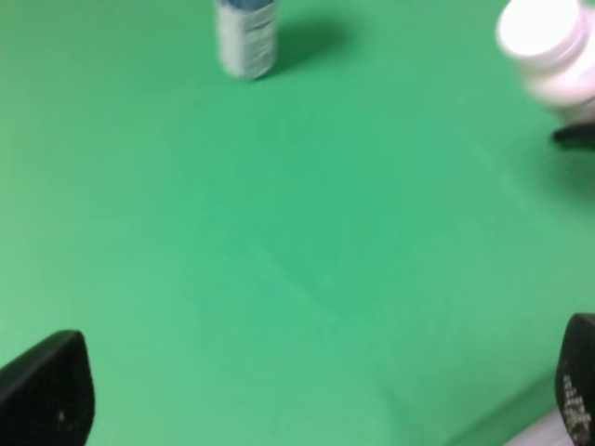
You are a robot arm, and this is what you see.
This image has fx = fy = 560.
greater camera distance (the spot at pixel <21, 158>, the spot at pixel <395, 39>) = spot at pixel <395, 39>
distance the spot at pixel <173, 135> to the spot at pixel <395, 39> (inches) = 9.6
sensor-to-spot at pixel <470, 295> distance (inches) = 20.0
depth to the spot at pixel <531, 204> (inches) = 21.3
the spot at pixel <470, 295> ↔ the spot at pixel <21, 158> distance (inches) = 16.3
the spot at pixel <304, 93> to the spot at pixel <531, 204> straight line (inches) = 9.5
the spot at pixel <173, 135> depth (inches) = 20.5
